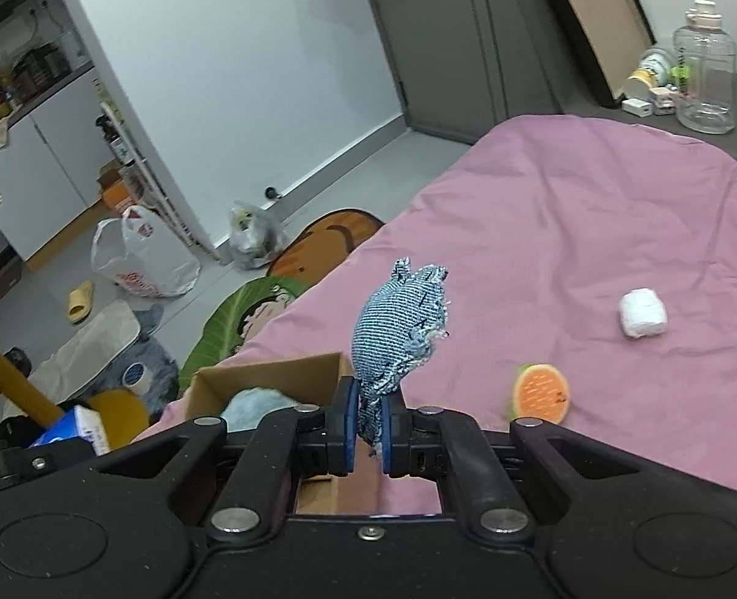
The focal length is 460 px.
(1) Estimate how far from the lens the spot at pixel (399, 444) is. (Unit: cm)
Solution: Around 9.7 centimeters
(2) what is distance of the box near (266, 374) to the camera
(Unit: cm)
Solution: Around 39.0 centimeters
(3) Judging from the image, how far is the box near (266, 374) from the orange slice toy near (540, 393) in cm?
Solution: Around 23.2 centimeters
